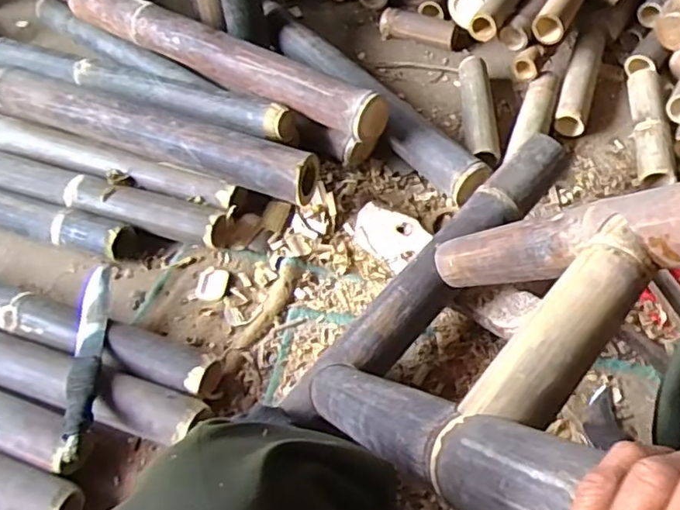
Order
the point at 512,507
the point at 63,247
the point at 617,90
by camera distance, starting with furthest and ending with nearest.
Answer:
the point at 617,90 > the point at 63,247 > the point at 512,507

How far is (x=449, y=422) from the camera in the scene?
37.7 centimetres

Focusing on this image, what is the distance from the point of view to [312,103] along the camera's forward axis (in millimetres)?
886

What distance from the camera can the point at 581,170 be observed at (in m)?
0.937

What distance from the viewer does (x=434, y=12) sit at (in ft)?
3.721

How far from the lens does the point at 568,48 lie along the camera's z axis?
1087 mm

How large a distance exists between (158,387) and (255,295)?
18.5 centimetres

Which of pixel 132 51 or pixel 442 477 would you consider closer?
pixel 442 477

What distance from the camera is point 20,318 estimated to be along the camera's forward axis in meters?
0.793

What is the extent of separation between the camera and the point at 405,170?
3.146 ft

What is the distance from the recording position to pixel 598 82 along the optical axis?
3.404 feet

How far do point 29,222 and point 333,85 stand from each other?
0.480 meters

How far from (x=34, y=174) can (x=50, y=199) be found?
7.6 centimetres

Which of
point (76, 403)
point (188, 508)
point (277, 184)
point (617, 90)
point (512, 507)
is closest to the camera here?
point (188, 508)

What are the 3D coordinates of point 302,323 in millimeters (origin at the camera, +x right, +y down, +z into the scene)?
(-51, 94, 825)

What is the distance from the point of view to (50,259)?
35.97 inches

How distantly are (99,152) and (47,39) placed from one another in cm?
43.9

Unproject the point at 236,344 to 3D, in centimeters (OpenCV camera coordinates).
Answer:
(-13.7, 12.0, 81.0)

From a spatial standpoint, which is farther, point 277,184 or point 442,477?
point 277,184

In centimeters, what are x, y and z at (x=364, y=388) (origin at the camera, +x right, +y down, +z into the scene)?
(2.3, 12.1, 53.8)

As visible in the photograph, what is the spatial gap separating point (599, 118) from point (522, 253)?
1.908ft

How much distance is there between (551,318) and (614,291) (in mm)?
51
